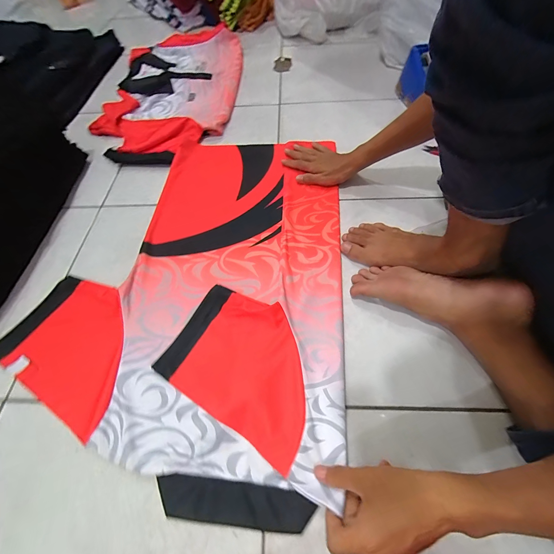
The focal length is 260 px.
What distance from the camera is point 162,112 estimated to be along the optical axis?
751mm

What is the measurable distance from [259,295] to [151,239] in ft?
0.826

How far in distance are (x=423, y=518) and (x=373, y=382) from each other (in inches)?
6.05

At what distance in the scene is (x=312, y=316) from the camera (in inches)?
16.43

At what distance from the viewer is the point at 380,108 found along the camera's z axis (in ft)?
2.437

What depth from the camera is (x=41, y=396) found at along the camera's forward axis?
388mm

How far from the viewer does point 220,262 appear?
0.490 meters

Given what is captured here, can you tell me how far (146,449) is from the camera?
344 millimetres

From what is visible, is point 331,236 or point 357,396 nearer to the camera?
point 357,396

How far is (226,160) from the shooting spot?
2.085 feet

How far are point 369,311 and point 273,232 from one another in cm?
23.9

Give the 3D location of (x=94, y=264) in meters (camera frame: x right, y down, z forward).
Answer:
(-0.359, -0.025, 0.506)

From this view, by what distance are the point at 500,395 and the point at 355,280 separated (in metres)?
0.252

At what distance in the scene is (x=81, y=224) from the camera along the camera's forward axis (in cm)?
56.0

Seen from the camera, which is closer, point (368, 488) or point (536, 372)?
point (368, 488)

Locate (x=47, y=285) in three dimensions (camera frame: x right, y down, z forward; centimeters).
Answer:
(-43.0, 1.6, 48.1)

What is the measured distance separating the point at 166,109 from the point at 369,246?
28.39 inches

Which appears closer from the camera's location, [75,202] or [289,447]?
[289,447]

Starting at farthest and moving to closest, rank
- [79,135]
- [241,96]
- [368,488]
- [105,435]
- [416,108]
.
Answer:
[241,96] > [79,135] > [416,108] > [105,435] > [368,488]

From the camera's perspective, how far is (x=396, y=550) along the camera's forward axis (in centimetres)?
24.0

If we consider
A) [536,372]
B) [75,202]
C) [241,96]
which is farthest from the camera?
[241,96]

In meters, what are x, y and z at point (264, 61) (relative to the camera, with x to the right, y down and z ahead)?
(-0.045, -0.759, 0.906)

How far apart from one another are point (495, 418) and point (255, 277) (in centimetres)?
40.3
